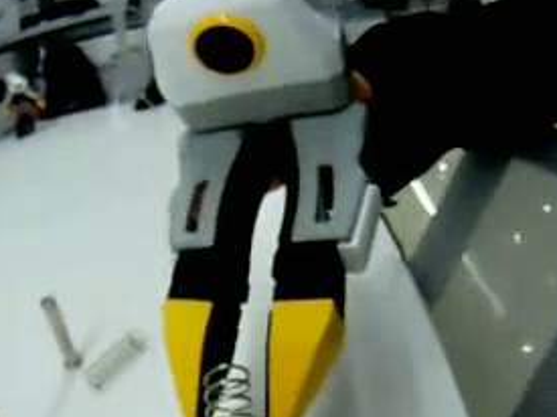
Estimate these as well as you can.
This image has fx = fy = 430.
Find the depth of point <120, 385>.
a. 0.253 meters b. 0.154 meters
a
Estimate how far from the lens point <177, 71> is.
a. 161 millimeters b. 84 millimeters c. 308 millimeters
a
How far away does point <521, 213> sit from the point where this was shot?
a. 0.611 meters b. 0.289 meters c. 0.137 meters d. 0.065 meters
b
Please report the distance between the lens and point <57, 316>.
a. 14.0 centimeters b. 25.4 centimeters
b
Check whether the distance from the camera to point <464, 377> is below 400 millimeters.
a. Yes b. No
a
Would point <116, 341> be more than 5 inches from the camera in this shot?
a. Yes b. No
a
